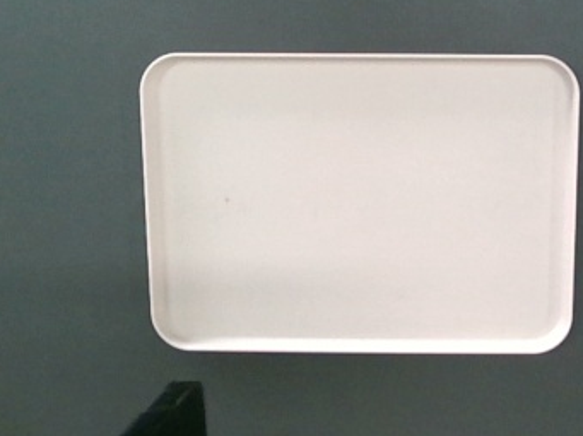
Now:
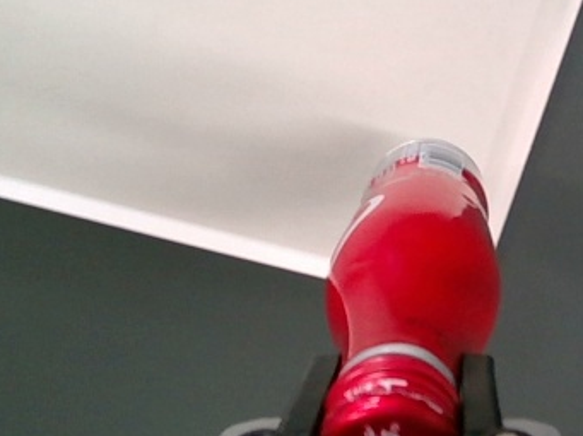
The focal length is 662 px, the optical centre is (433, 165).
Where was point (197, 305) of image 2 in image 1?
[379, 396]
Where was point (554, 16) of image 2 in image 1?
[564, 136]
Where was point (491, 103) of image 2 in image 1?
[540, 203]
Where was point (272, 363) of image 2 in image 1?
[440, 428]
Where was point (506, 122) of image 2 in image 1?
[554, 213]
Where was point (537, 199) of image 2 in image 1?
out of view
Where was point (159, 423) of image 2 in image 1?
out of view
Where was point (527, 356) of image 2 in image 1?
out of view
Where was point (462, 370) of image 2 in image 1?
on the gripper
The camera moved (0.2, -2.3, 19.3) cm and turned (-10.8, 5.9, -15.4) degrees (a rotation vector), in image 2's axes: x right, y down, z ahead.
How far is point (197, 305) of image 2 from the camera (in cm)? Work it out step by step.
Same point in image 1: (379, 396)
Lens distortion: small
Corrected for the turn = (379, 396) rotated by (10.8, -5.9, 15.4) degrees = (272, 237)
Disparity in x = 272 - 197 = 75 px
Pixels from centre = 272 - 433 = -161 px
Depth = (focal length * move right - pixels from centre * move ahead) / disparity = (662 * 0.2 - (-161) * 19.3) / 75 = (132.4 - (-3107.3)) / 75 = 3239.7 / 75 = 43.2 cm
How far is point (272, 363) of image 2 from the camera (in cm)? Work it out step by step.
Same point in image 1: (440, 428)
Lens distortion: small
Corrected for the turn = (440, 428) rotated by (10.8, -5.9, 15.4) degrees = (323, 279)
Disparity in y = 279 - 363 = -84 px
Pixels from centre = 279 - 165 = 114 px
Depth = (focal length * move down - pixels from centre * move ahead) / disparity = (662 * (-2.3) - 114 * 19.3) / (-84) = (-1522.6 - 2200.2) / (-84) = -3722.8 / (-84) = 44.3 cm
